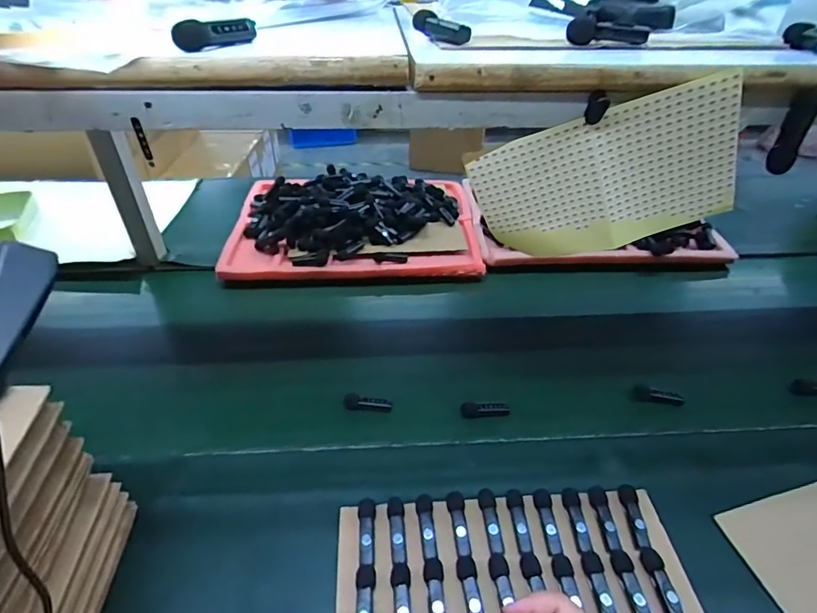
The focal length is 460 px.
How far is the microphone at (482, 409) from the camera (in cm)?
62.9
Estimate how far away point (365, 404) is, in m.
0.62
